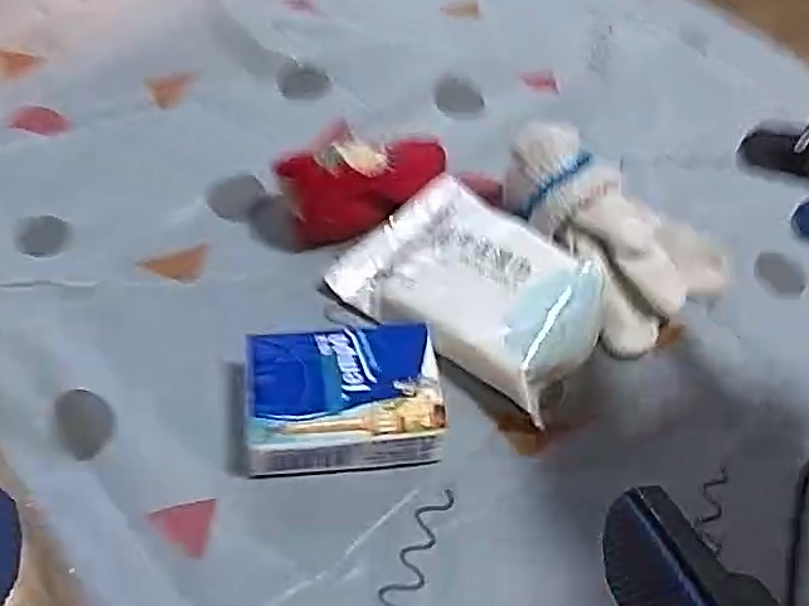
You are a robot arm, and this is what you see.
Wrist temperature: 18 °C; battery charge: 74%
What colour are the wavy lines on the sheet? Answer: Dark grey
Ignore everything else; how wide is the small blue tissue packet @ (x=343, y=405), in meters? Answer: 0.075 m
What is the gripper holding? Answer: Nothing that can be seen
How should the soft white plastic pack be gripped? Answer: Gently, around its thick middle
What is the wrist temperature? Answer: The wrist temperature is 18 °C.
